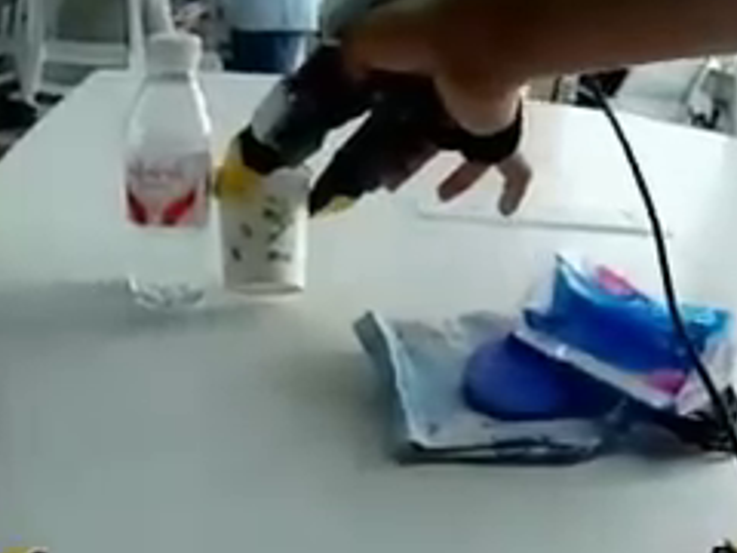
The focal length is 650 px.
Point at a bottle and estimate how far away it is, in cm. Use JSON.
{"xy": [170, 250], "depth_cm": 39.1}
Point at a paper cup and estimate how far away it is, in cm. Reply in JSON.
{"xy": [268, 219], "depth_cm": 40.0}
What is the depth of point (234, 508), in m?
0.282
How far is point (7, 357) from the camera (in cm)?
34.8
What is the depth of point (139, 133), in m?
0.362
